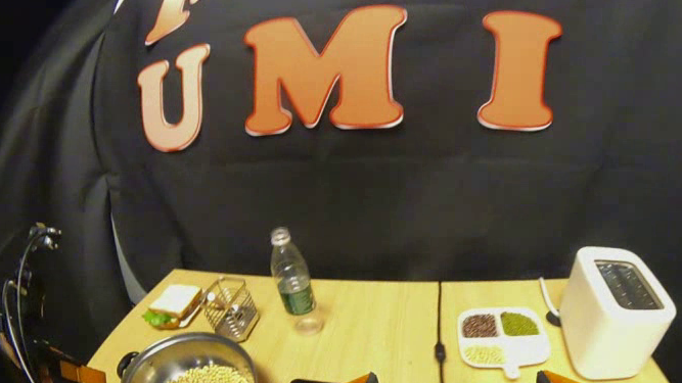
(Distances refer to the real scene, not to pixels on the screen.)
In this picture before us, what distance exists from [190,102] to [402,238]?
698 millimetres

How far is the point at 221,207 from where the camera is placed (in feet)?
2.993

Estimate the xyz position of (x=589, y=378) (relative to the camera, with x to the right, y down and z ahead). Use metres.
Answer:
(0.369, 0.319, 0.335)

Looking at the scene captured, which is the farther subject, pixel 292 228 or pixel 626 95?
pixel 292 228

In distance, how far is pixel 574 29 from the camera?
1.776 feet

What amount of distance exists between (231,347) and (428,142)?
1.991 feet

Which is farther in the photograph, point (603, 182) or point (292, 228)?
point (292, 228)

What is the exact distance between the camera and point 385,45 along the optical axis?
66.8cm

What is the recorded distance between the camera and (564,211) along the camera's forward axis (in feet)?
2.283

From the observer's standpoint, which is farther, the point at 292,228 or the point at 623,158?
the point at 292,228

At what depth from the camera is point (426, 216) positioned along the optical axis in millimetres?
787

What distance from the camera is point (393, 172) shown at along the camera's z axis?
0.772m

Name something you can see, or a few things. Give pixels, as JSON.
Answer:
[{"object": "toaster", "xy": [616, 310]}, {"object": "divided dish", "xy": [500, 337]}]

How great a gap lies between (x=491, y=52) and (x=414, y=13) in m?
0.189

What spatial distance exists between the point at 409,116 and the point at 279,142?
30.9 cm

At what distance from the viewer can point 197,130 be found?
32.77 inches

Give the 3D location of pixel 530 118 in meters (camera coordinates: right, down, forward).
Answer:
(0.396, -0.202, 0.649)

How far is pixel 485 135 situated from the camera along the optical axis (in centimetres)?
69.4
